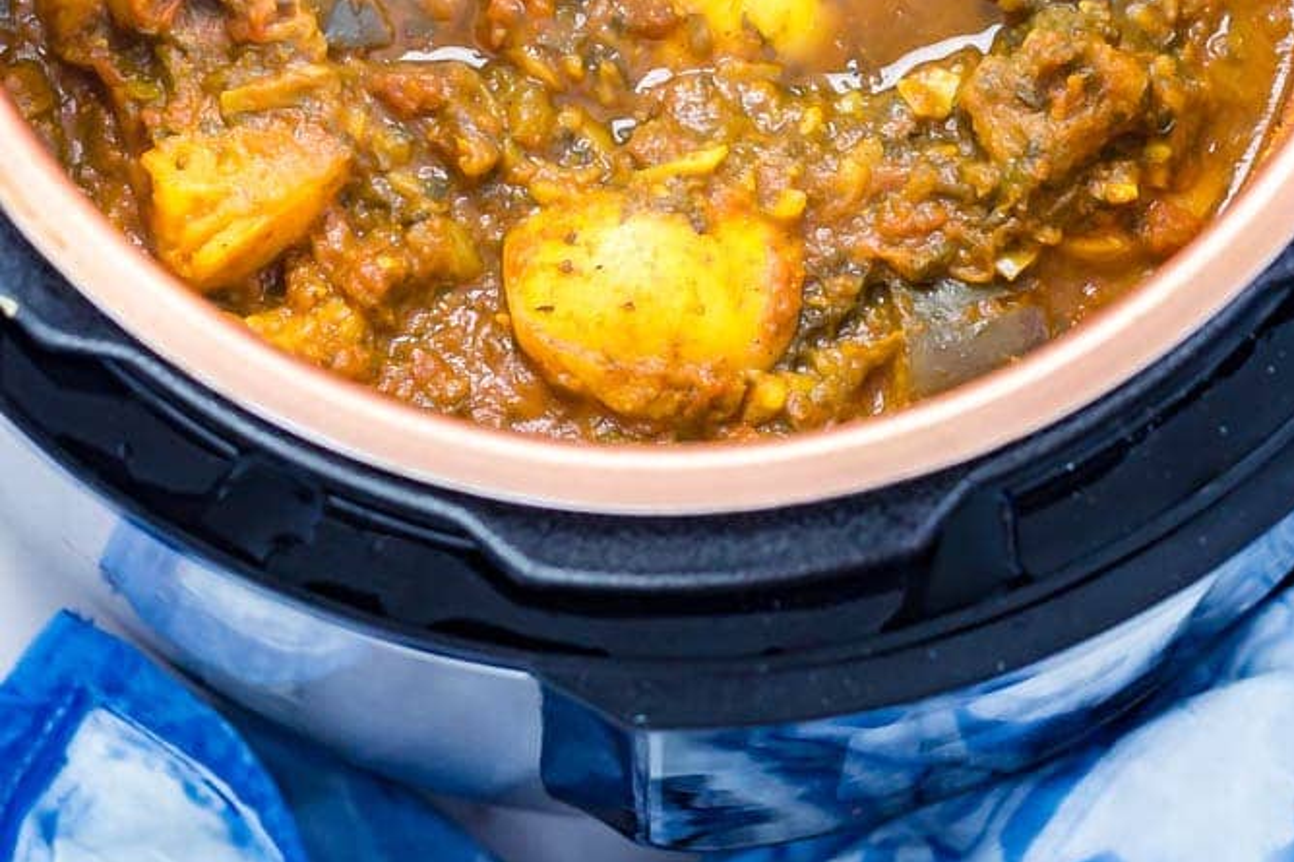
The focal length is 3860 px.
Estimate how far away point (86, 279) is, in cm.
52.7
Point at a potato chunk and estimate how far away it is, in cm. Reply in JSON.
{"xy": [651, 301], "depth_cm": 58.1}
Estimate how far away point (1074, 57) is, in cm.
60.4
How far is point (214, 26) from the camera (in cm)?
60.8
